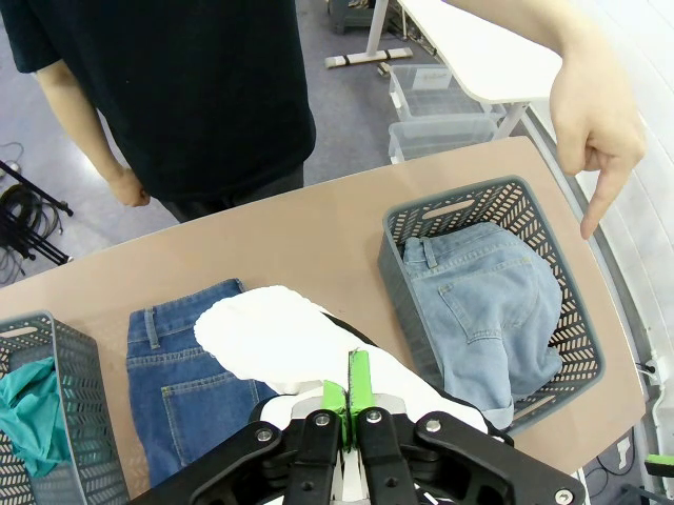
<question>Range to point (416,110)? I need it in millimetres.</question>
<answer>1676 millimeters.</answer>
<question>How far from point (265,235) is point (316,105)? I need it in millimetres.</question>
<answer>1358 millimeters.</answer>
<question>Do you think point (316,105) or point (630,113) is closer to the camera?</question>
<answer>Point (630,113).</answer>
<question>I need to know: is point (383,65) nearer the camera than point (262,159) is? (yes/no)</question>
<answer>No.</answer>
